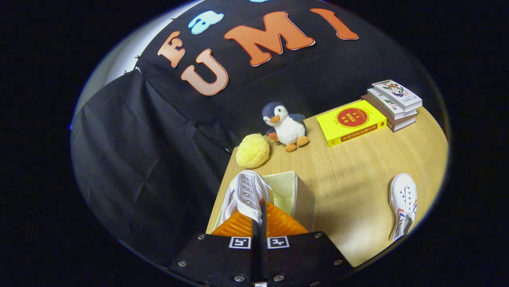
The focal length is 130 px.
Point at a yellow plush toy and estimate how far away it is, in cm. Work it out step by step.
Pixel: (253, 150)
Opposite edges: (237, 151), (269, 151)
Size in pixels = 269 − 237 = 32 px
True size ≈ 13.7 cm
Depth = focal length × true size ÷ size in pixels = 130 × 13.7 ÷ 32 = 55.7 cm
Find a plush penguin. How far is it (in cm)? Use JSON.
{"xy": [288, 128], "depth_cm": 48.0}
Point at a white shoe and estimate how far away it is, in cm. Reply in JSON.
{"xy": [249, 189], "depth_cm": 14.2}
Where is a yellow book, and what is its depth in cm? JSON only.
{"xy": [352, 120], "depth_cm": 38.2}
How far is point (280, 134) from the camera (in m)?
0.51
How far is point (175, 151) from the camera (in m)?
0.82
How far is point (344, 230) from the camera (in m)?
0.20
